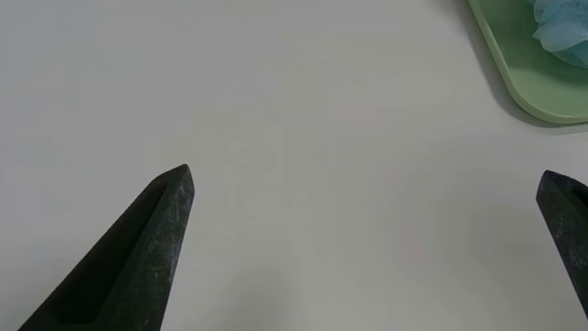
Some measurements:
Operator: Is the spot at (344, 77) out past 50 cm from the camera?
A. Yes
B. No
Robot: B
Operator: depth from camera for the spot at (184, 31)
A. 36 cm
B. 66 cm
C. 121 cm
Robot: A
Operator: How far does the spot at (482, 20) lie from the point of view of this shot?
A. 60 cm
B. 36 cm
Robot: B
